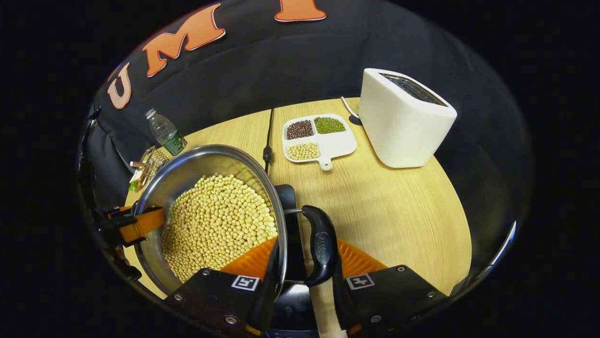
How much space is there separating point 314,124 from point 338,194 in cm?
21.3

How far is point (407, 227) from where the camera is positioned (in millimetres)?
191

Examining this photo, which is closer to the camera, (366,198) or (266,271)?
(266,271)

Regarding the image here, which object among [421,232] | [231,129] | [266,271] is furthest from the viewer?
[231,129]

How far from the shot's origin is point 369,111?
0.289 meters

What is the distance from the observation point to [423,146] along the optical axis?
19.6 cm

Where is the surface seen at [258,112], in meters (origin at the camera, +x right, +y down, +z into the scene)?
(-0.140, -0.219, 0.477)

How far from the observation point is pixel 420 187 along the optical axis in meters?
0.231

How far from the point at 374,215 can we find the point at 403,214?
5.6cm

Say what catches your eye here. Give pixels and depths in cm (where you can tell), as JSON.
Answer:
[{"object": "pot", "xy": [194, 164]}, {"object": "wooden table", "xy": [399, 212], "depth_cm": 21.2}, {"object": "black cable", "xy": [268, 135]}, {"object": "white toaster", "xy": [405, 118], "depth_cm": 17.5}, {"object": "black handle", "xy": [321, 245], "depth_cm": 10.7}, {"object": "black induction cooktop", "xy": [291, 218]}]

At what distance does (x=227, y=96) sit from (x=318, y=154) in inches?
17.77

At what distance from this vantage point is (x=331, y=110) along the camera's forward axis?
42.6 centimetres

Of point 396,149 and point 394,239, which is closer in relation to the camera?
point 394,239

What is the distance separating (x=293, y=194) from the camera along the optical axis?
0.717 feet

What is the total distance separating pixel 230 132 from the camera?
0.431 meters

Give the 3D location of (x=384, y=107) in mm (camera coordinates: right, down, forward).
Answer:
(147, -122, 215)

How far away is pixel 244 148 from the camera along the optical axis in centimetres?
36.7

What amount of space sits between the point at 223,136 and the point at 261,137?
14.6 cm
